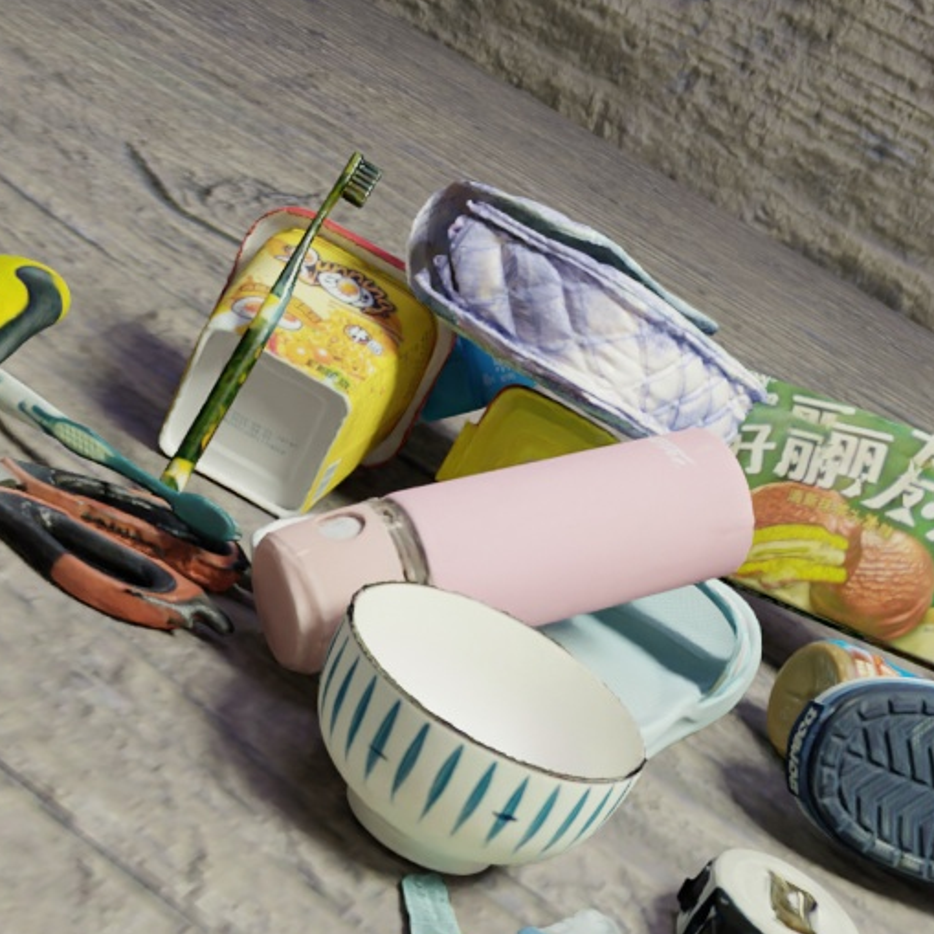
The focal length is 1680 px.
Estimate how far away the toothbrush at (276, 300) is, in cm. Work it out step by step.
Edges: (368, 161), (167, 481)
Actual span across the line of sight ≈ 16.3 cm
Span in pixels = √((368 - 167)² + (481 - 161)²) = 378 px
Distance = focal length · actual span / span in pixels = 1680 · 16.3 / 378 = 72.4 cm
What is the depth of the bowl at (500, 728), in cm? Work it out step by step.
Edges: (319, 730), (639, 730)
Actual span across the line of sight ≈ 11.2 cm
Span in pixels = 639 - 319 = 320 px
Distance = focal length · actual span / span in pixels = 1680 · 11.2 / 320 = 58.8 cm
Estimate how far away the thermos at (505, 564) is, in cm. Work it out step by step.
Edges: (255, 605), (750, 497)
Actual span across the line of sight ≈ 20.6 cm
Span in pixels = √((750 - 255)² + (605 - 497)²) = 507 px
Distance = focal length · actual span / span in pixels = 1680 · 20.6 / 507 = 68.3 cm
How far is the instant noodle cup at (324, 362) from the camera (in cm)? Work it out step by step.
Edges: (373, 244), (245, 499)
Actual span across the line of sight ≈ 13.6 cm
Span in pixels = √((373 - 245)² + (499 - 244)²) = 285 px
Distance = focal length · actual span / span in pixels = 1680 · 13.6 / 285 = 80.2 cm
